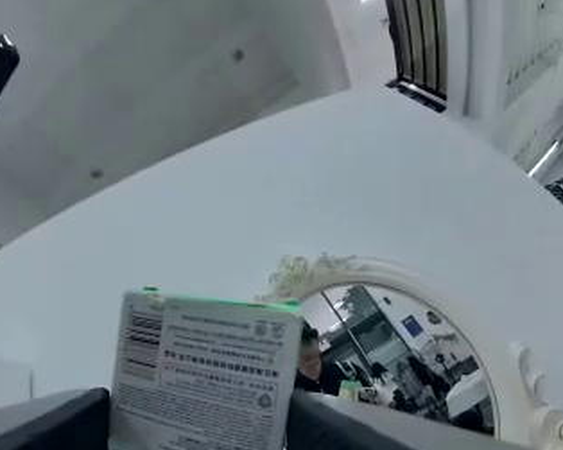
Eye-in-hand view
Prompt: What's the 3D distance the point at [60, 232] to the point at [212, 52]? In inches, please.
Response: 172.8 in

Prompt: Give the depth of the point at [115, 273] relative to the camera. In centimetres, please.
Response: 94.9 cm

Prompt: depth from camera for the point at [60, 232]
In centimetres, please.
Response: 134.9 cm

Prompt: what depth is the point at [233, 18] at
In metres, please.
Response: 4.215 m

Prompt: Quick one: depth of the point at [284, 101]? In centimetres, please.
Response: 585.1 cm

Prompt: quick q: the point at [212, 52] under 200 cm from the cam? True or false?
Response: False

